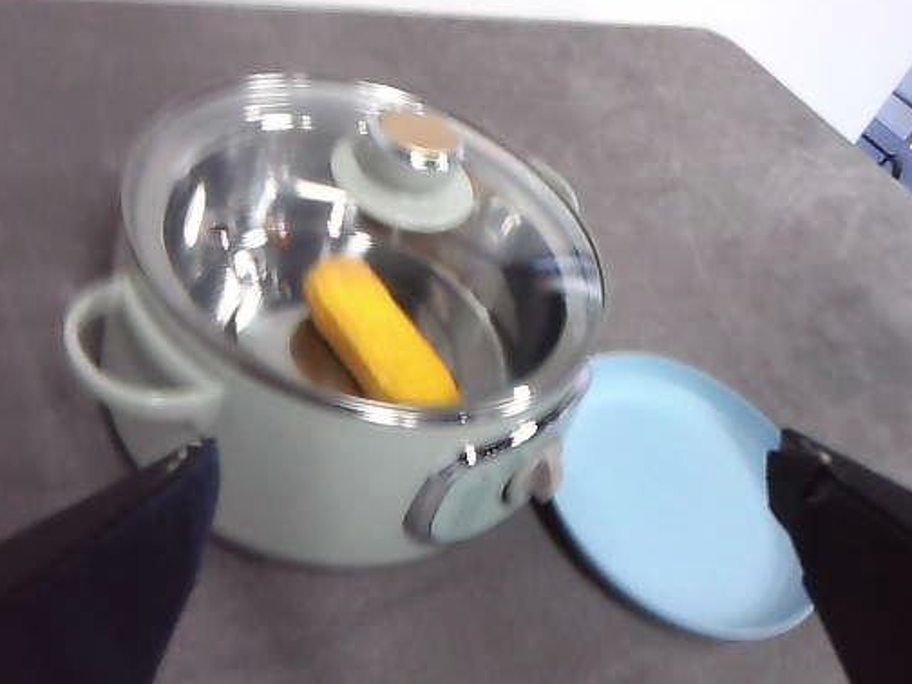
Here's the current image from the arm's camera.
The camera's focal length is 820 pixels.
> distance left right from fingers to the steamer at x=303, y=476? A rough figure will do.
Left 83 mm
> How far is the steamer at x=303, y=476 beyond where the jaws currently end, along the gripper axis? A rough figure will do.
184 mm
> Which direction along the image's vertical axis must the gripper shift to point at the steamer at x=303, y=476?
Down
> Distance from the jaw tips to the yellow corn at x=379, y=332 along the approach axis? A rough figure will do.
291 mm
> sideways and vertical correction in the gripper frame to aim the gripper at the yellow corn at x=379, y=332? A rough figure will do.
Left 64 mm and down 102 mm
